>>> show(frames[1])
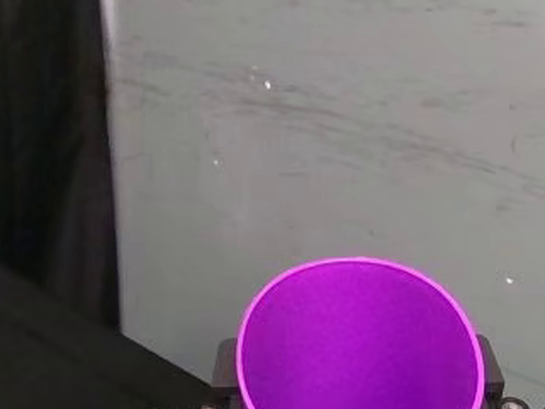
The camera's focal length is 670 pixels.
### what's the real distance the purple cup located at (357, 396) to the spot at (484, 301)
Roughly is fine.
Straight-line distance, the purple cup located at (357, 396) to the spot at (484, 301): 518mm.

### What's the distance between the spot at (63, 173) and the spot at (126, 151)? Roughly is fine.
The actual distance between the spot at (63, 173) and the spot at (126, 151) is close to 97mm.

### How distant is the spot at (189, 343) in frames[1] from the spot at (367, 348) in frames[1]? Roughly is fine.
The Euclidean distance from the spot at (367, 348) in frames[1] to the spot at (189, 343) in frames[1] measures 863mm.

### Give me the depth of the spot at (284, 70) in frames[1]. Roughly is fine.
The spot at (284, 70) in frames[1] has a depth from the camera of 775mm.

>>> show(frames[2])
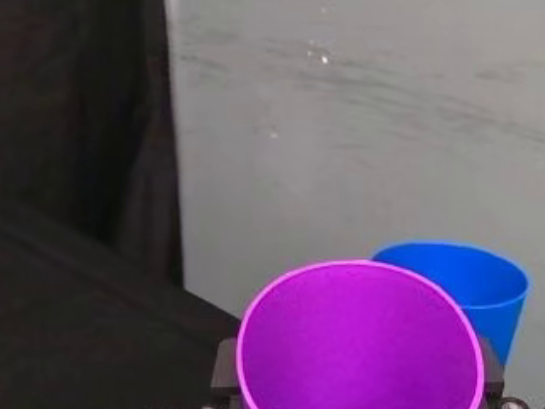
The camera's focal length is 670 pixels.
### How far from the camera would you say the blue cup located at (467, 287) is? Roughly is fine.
The z-distance from the camera to the blue cup located at (467, 287) is 301mm.

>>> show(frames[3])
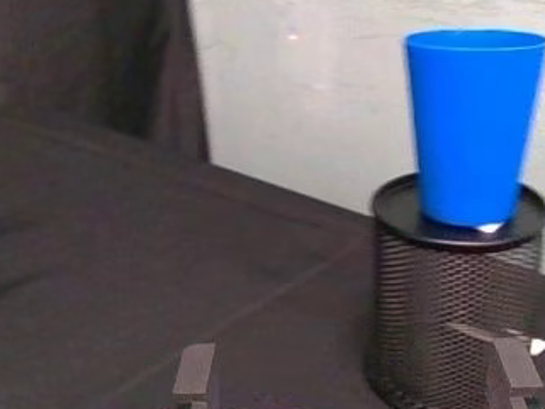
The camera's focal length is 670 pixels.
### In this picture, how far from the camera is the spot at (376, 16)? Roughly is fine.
The spot at (376, 16) sits 811mm from the camera.

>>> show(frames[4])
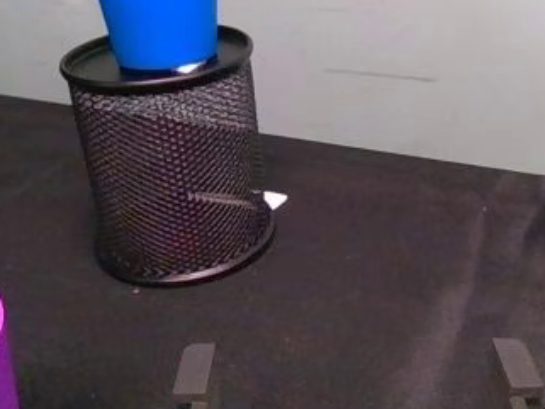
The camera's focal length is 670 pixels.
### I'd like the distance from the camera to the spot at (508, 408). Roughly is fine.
The spot at (508, 408) sits 149mm from the camera.

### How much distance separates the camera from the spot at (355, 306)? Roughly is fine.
The camera's distance to the spot at (355, 306) comes out to 287mm.

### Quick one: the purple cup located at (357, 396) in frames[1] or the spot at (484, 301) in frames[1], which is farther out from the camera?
Between the spot at (484, 301) in frames[1] and the purple cup located at (357, 396) in frames[1], the greater distance from the camera belongs to the spot at (484, 301) in frames[1].

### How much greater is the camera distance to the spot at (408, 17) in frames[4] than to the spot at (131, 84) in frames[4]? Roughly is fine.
The depth gap between the spot at (131, 84) in frames[4] and the farther spot at (408, 17) in frames[4] is 383mm.

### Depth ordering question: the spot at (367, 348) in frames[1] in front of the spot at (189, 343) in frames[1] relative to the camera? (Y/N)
Y

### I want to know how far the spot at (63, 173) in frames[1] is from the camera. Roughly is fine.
The spot at (63, 173) in frames[1] is at a depth of 985mm.

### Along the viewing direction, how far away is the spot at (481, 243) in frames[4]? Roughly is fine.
From the lens, the spot at (481, 243) in frames[4] is about 320mm away.

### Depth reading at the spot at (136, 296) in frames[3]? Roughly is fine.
The camera is separated from the spot at (136, 296) in frames[3] by 450mm.

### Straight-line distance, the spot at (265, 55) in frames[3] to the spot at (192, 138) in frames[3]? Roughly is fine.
Going straight from the spot at (265, 55) in frames[3] to the spot at (192, 138) in frames[3] covers 224mm.

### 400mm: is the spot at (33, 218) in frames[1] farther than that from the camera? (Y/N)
Y

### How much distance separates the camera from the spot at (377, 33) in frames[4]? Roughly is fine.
The camera sees the spot at (377, 33) in frames[4] at a depth of 668mm.

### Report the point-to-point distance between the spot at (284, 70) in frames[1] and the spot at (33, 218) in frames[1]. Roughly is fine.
The direct distance between the spot at (284, 70) in frames[1] and the spot at (33, 218) in frames[1] works out to 438mm.

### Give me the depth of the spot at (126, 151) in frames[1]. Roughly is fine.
Looking through the camera, the spot at (126, 151) in frames[1] is about 1023mm away.

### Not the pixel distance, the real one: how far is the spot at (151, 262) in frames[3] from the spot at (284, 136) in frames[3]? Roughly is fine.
The distance separating the spot at (151, 262) in frames[3] and the spot at (284, 136) in frames[3] is roughly 551mm.

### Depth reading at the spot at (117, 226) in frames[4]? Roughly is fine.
From where the picture was taken, the spot at (117, 226) in frames[4] is about 306mm away.

